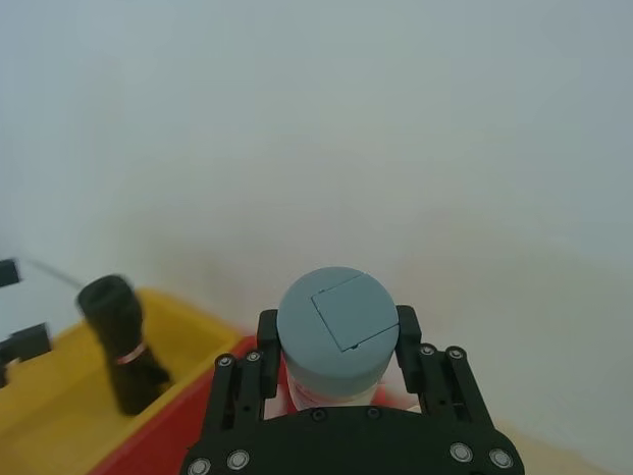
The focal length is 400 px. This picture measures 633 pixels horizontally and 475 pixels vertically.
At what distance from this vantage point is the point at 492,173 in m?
0.245

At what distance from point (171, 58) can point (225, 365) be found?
1.020 ft

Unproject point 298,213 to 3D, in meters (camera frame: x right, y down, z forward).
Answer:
(-0.016, -0.021, 0.359)

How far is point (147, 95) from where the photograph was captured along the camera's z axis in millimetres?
397

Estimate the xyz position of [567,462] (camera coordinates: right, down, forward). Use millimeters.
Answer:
(196, 176, 307)

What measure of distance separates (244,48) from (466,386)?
0.942 feet

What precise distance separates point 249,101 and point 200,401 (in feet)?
0.928

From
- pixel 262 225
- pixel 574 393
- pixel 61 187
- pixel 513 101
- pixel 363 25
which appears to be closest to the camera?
pixel 513 101

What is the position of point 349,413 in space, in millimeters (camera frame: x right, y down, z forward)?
(9, 50, 114)

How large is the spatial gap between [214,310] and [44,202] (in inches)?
13.93

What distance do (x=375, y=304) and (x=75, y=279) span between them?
2.105 ft

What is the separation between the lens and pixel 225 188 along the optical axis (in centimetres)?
39.8

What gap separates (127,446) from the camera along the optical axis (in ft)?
1.085

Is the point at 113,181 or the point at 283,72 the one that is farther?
the point at 113,181

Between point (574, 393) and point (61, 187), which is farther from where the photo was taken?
point (61, 187)

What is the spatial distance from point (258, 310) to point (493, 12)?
14.00 inches

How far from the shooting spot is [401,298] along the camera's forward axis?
1.105 ft

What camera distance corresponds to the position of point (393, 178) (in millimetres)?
289

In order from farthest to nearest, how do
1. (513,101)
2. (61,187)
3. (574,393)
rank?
(61,187) > (574,393) > (513,101)

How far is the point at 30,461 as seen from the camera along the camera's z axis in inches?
15.52

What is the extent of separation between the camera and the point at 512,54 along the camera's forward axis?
211mm

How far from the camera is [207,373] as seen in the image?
0.398 metres

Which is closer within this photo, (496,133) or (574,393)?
(496,133)
